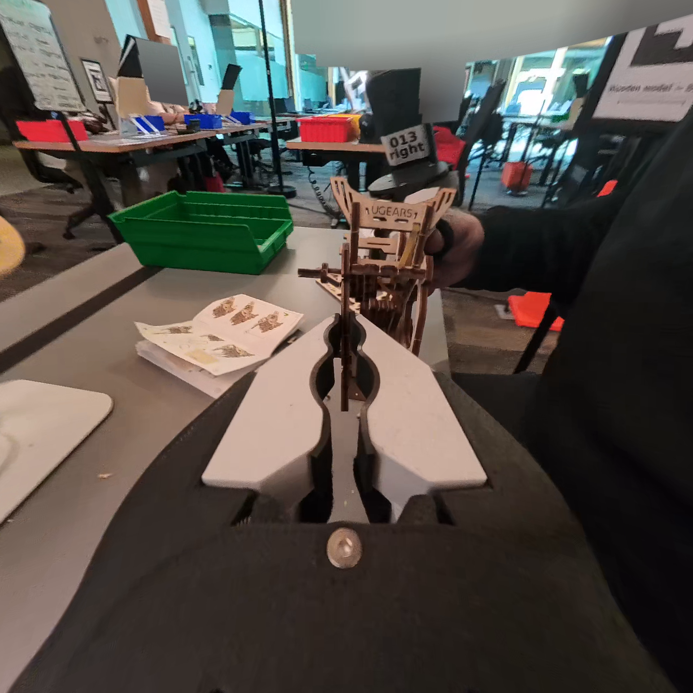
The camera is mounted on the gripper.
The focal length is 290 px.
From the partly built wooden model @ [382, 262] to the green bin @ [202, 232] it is 0.513 m.
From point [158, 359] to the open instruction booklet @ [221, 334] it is 0.087 m.
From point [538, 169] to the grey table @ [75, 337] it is 5.965 m.
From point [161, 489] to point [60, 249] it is 3.328 m.
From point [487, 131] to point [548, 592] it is 4.740 m.
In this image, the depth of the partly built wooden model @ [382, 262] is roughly 0.142 m.
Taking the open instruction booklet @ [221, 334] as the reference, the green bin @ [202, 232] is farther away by 0.101 m.
